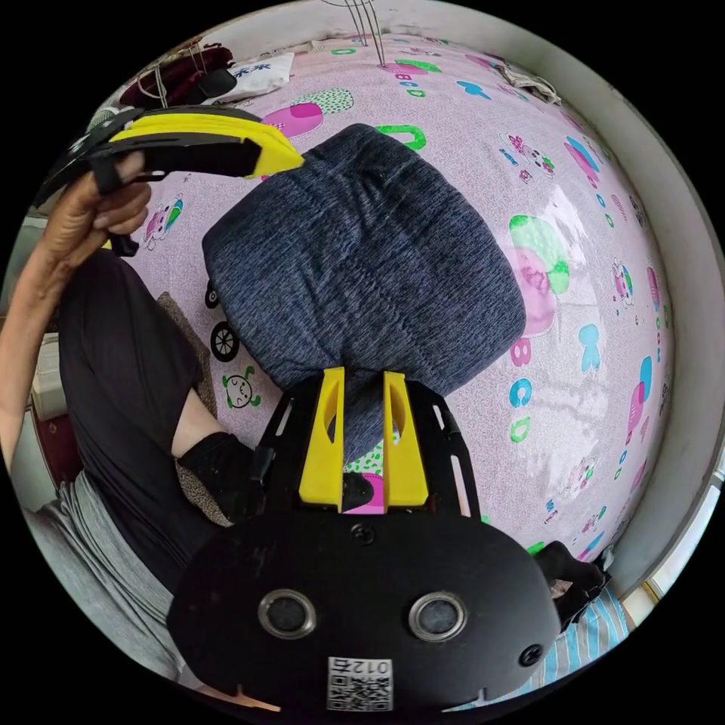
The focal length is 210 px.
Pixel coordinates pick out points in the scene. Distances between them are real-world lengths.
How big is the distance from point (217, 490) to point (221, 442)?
0.089 m

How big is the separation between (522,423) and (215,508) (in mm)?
671

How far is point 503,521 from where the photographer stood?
1.273ft

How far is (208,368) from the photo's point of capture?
0.349 metres

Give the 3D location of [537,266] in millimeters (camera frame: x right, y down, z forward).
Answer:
(358, -210, 319)

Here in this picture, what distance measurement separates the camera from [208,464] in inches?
10.81

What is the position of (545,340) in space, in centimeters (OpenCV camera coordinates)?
(37.2, -5.8, 33.6)

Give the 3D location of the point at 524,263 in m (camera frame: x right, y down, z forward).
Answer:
(0.320, -0.209, 0.319)

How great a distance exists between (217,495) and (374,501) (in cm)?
29.9

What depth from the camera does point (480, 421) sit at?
14.06 inches

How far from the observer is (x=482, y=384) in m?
0.348

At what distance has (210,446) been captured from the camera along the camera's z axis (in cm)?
28.5

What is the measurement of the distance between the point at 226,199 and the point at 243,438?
515 mm

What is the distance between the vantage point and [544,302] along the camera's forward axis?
32.7 cm

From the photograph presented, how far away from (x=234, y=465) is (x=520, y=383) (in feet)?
1.795

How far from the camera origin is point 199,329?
1.137 ft

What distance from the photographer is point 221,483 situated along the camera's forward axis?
0.278 m

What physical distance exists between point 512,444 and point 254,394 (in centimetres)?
52.7
